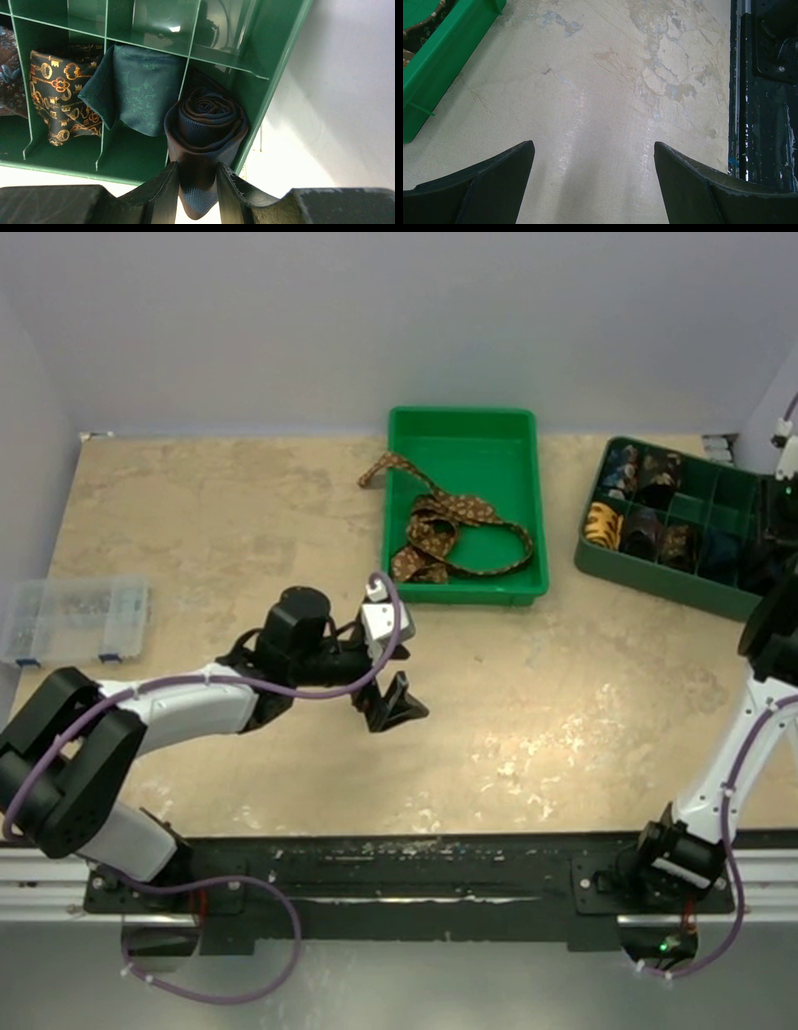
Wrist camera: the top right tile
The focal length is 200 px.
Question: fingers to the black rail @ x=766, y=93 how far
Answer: The gap is 29.8 cm.

